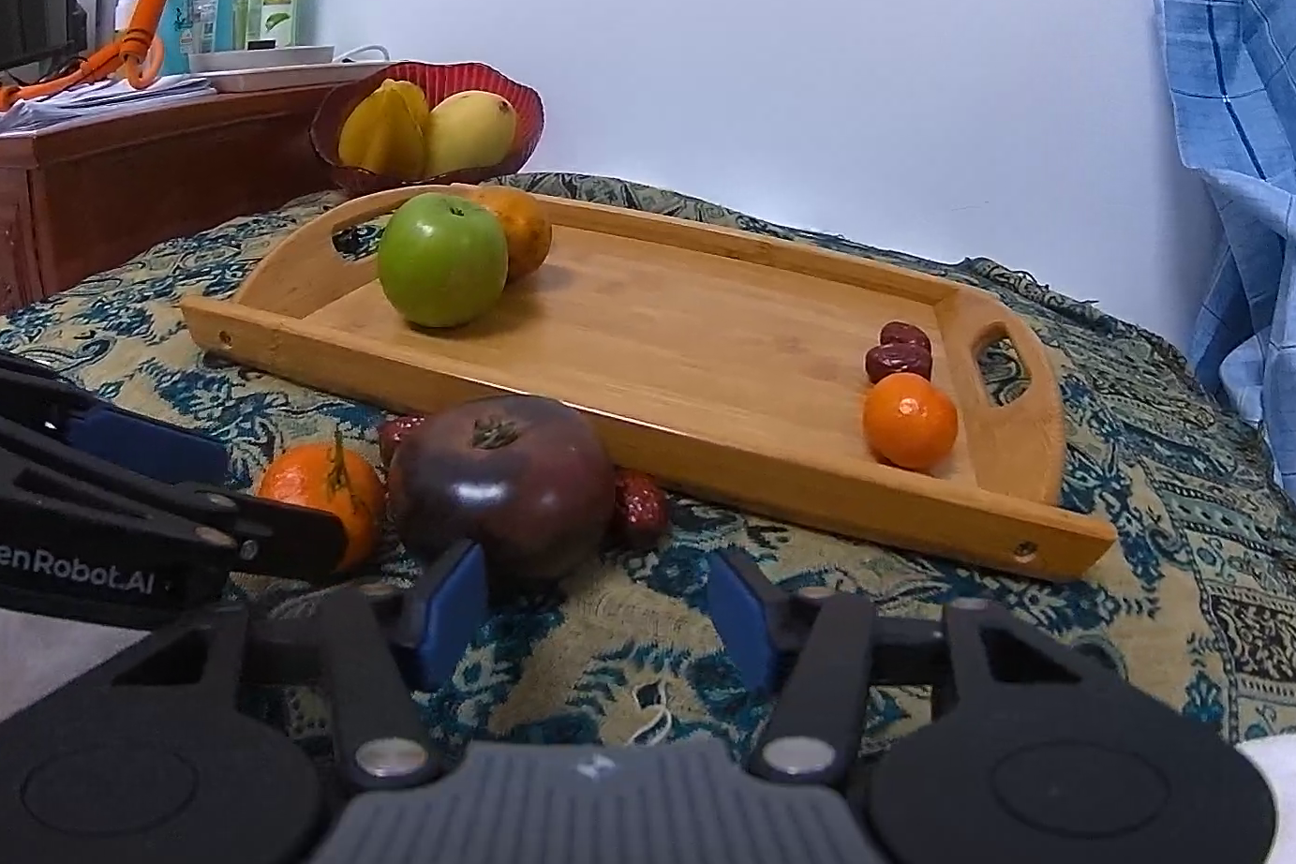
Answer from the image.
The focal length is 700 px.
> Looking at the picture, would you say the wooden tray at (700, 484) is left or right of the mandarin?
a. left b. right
b
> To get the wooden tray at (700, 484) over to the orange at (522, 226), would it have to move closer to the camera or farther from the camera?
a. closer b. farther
b
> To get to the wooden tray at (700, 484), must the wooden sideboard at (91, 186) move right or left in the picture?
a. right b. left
a
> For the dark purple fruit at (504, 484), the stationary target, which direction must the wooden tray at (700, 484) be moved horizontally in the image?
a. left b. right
a
